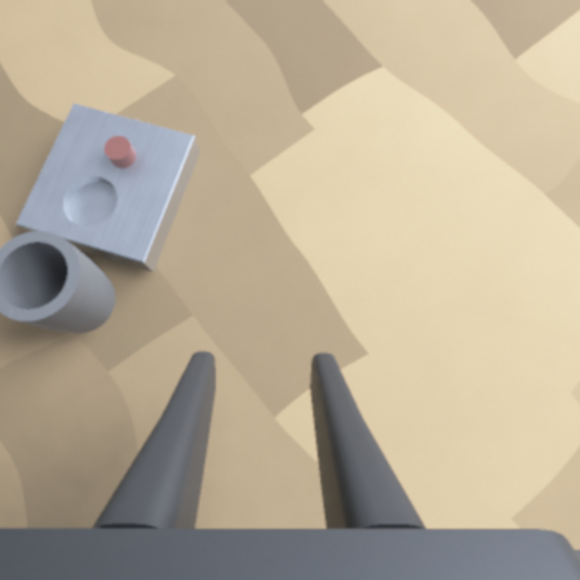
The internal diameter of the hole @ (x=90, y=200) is 2.7 cm.
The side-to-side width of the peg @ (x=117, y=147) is 1.3 cm.
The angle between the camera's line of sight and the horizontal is 76°.
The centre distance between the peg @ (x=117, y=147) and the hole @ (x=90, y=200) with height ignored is 2.8 cm.
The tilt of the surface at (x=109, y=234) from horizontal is 0°.
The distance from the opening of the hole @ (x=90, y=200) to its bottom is 0.6 cm.
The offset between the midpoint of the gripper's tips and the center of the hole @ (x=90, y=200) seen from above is 12.9 cm.
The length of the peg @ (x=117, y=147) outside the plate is 0.9 cm.
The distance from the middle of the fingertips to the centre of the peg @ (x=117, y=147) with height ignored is 13.8 cm.
